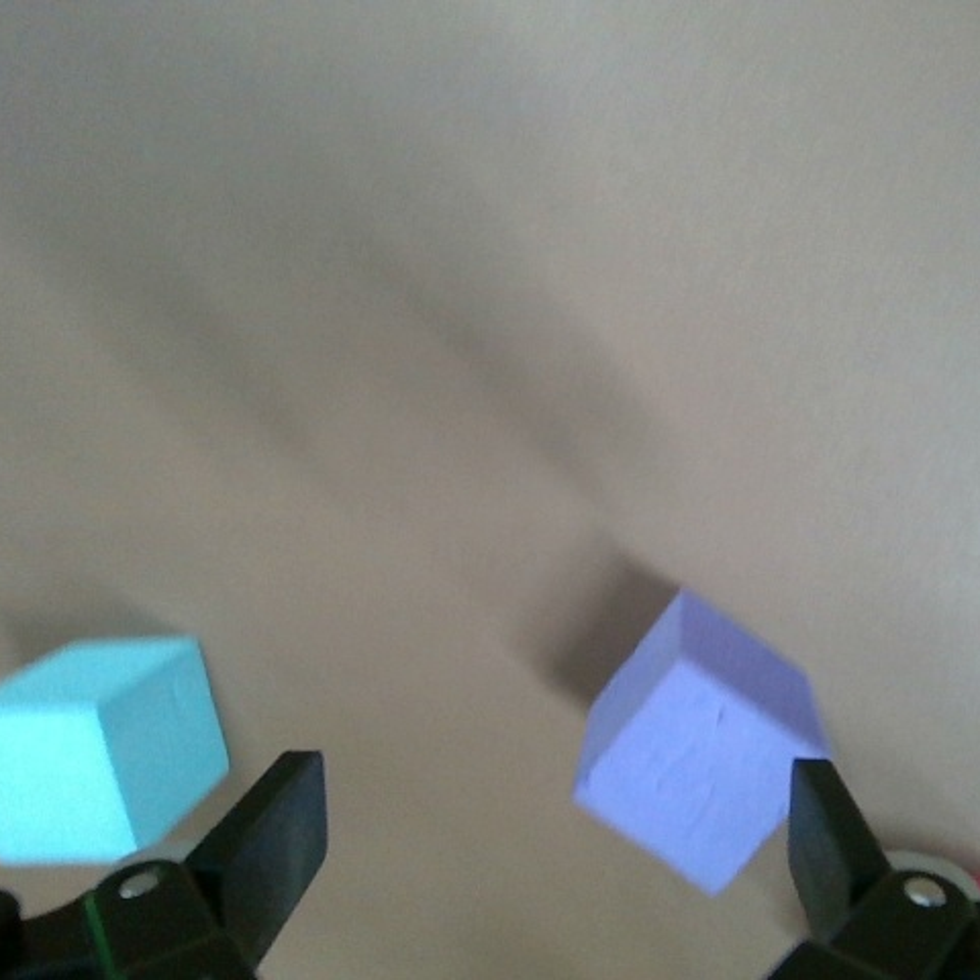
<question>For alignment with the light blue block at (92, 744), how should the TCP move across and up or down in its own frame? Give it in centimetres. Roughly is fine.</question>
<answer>Left: 17 cm; down: 3 cm.</answer>
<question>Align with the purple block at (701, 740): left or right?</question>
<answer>Right.</answer>
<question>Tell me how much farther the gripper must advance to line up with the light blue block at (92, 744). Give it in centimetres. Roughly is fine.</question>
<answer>10 cm.</answer>
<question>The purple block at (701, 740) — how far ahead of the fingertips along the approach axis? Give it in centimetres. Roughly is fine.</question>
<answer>8 cm.</answer>
